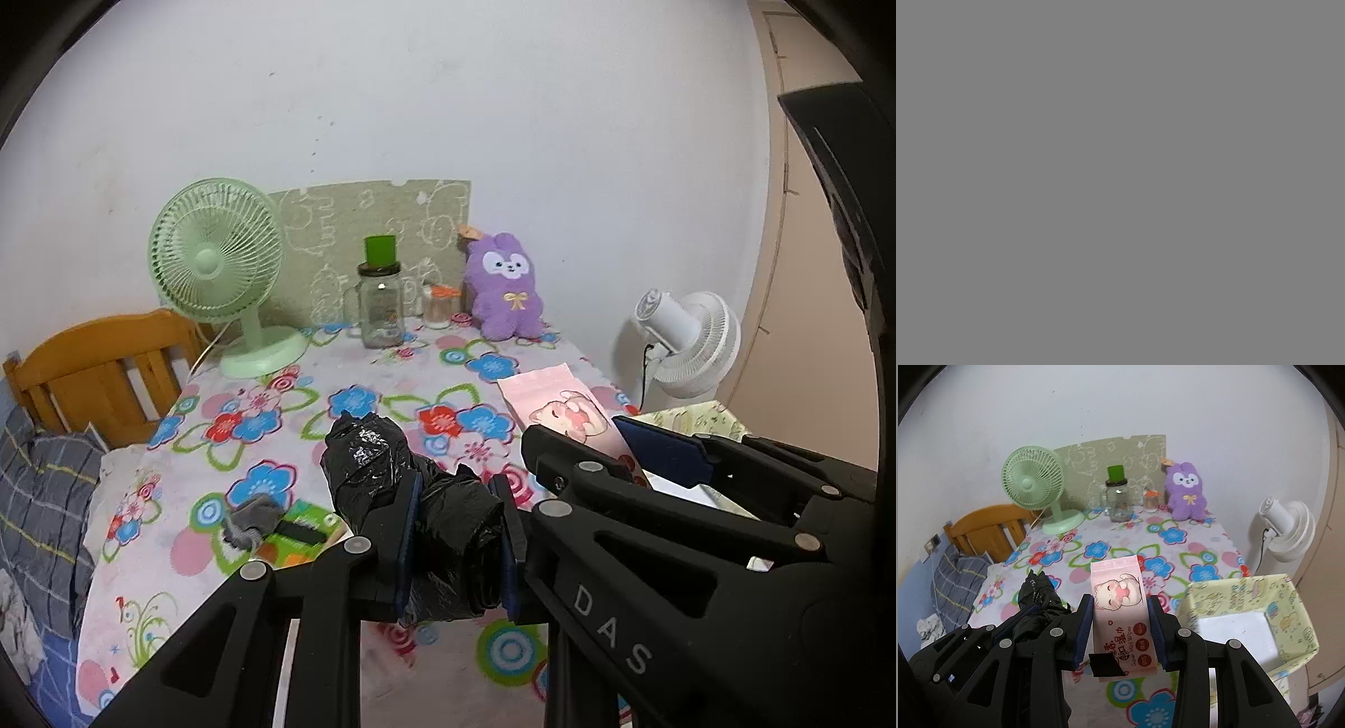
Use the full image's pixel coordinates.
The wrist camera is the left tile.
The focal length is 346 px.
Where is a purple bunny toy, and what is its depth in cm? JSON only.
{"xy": [506, 292], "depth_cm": 59.1}
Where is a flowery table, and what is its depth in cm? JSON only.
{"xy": [391, 375], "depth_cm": 51.0}
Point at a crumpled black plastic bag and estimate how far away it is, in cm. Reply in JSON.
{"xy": [459, 520], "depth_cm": 9.2}
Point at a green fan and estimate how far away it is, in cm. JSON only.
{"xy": [216, 262], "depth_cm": 35.1}
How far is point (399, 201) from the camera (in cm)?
57.7
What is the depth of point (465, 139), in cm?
53.1
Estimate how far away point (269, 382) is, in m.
0.487
